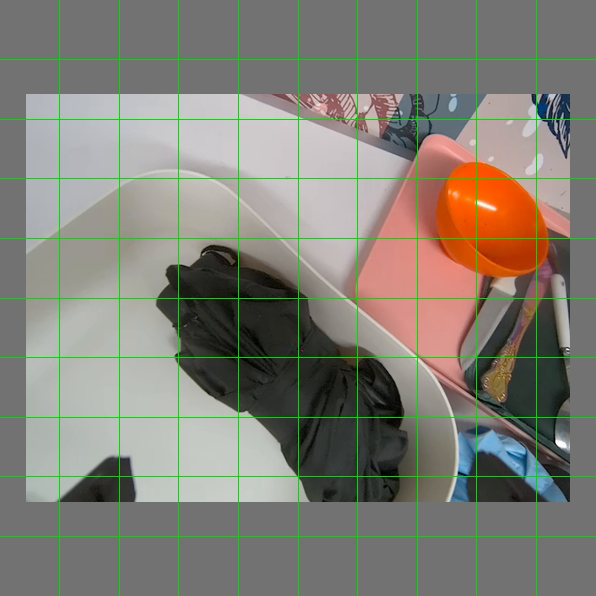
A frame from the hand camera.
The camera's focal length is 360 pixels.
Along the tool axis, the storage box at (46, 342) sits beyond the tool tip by one hundred twenty-eight millimetres.
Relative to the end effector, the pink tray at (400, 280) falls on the right.
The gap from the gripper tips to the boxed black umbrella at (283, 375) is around one hundred nineteen millimetres.
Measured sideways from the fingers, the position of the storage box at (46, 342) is one hundred sixty-eight millimetres to the left.
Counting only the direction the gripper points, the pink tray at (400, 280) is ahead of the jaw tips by two hundred thirty-seven millimetres.
